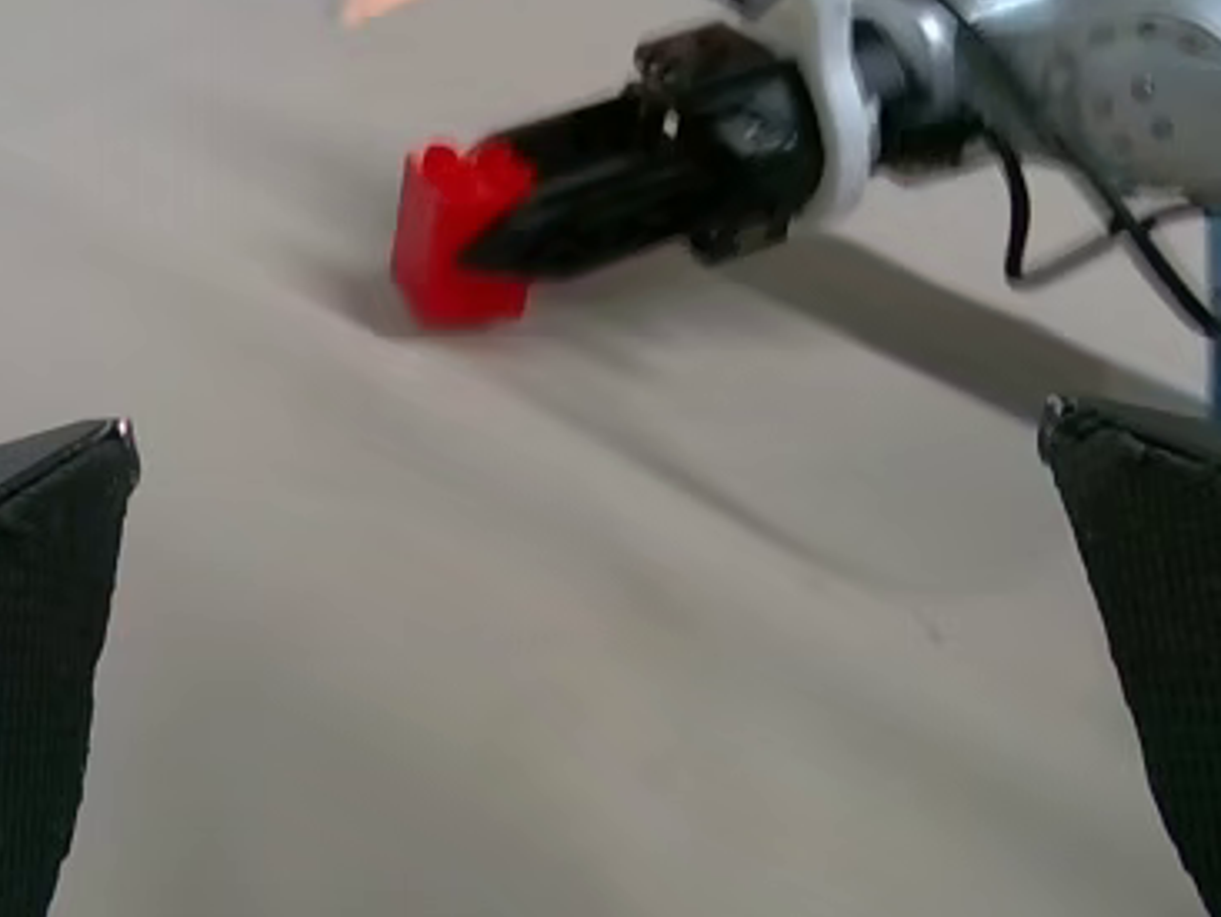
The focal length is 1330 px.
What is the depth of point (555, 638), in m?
0.28
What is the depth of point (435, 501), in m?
0.31
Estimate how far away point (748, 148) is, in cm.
34.8
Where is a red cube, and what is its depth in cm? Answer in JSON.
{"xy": [462, 225], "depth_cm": 34.7}
